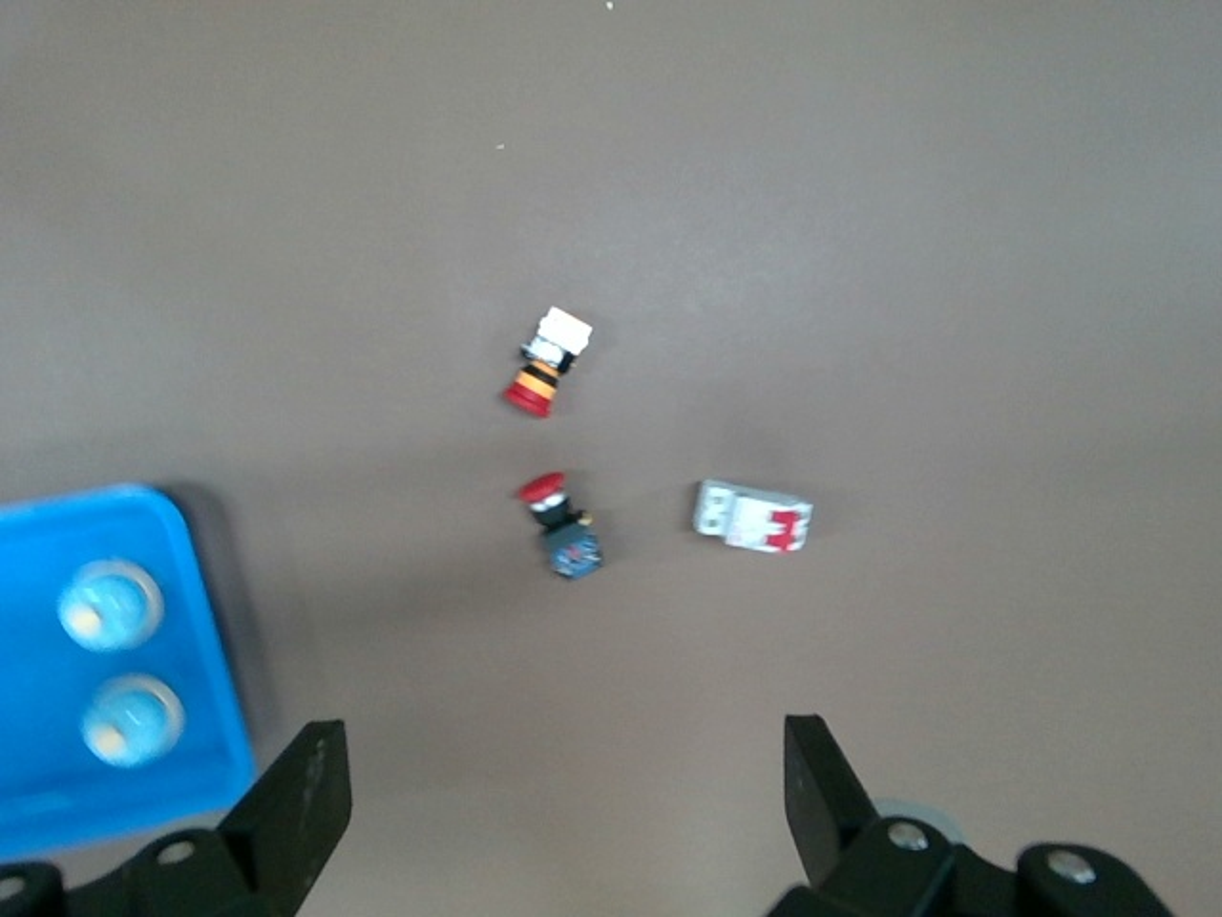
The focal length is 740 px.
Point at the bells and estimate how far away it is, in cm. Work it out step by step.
Position in the image: (107, 604)
Edge pixels: (77, 573), (143, 639)
Size in the image = √((143 - 77)² + (639 - 573)²) = 93 px
True size ≈ 6.7 cm
Depth = focal length · true size / size in the image = 740 · 6.7 / 93 = 53.3 cm
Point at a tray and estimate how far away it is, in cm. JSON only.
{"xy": [205, 648], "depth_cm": 55.0}
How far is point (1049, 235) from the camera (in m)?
0.572
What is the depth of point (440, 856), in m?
0.619
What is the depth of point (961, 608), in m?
0.613
